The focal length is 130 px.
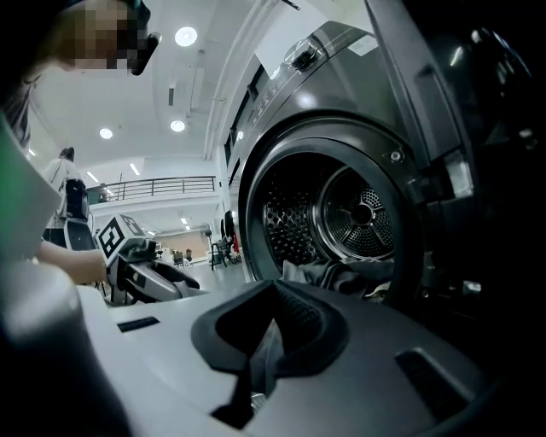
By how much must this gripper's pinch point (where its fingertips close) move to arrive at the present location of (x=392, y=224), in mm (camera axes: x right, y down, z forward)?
(129, -45, -3)

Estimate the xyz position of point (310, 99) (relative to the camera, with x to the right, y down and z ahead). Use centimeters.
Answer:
(5.4, -16.8, 14.3)

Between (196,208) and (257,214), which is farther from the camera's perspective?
(196,208)

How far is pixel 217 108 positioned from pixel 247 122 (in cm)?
473.2

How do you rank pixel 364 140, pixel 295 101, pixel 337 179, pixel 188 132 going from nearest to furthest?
pixel 364 140, pixel 295 101, pixel 337 179, pixel 188 132

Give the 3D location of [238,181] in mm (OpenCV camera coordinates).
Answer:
(-108, -108, 381)

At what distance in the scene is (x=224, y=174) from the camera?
449.1 cm

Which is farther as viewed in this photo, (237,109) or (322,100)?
(237,109)

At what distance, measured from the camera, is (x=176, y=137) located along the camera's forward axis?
12.573 ft

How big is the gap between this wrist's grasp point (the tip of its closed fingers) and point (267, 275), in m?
0.336

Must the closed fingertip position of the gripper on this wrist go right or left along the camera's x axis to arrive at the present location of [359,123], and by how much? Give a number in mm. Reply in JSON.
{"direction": "right", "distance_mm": 106}

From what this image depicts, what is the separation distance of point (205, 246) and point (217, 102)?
5262mm

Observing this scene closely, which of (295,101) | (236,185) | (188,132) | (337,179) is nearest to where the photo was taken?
(295,101)

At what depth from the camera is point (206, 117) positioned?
144.91 inches

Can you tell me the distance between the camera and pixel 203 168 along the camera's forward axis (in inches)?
198.89

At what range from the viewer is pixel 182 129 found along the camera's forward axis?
358.4 centimetres

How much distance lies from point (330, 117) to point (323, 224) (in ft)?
2.010

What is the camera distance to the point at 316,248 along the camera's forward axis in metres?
0.673

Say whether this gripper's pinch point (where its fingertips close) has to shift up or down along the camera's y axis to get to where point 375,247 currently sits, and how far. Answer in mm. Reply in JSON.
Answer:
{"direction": "down", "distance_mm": 89}

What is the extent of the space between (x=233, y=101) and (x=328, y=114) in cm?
456.0

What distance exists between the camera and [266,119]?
229 mm

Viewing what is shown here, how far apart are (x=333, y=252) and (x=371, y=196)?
34.0cm

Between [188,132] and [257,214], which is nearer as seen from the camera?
[257,214]

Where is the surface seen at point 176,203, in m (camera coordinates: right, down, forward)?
(-3.625, -0.479, 4.099)

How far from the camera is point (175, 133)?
3.666 meters

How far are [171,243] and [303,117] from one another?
6161mm

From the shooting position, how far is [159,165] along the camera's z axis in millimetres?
4027
